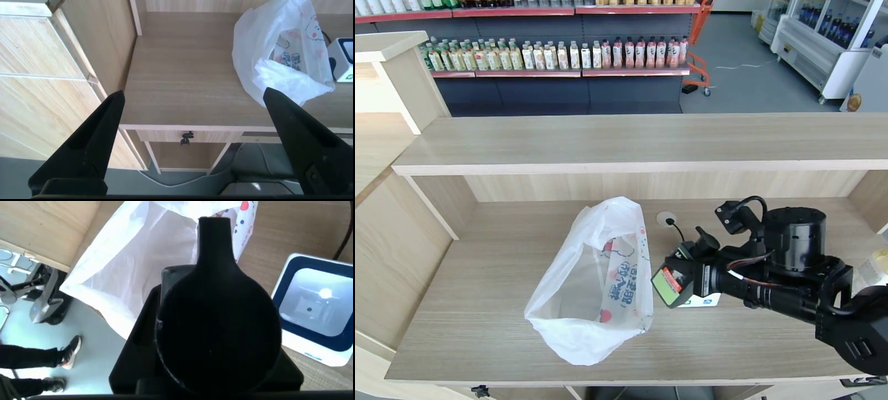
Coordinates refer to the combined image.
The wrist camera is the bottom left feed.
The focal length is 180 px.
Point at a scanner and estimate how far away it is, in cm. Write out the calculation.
Position in the image: (315, 316)
Edges: (312, 256), (312, 358)
Size in pixels = 358 - 256 = 102 px
Actual size ≈ 11.7 cm
Distance from the camera = focal length × actual size / size in pixels = 180 × 11.7 / 102 = 20.6 cm
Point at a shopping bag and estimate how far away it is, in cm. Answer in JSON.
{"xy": [137, 267], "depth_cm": 39.4}
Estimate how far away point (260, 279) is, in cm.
29.7
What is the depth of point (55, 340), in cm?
174.6
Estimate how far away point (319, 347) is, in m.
0.192
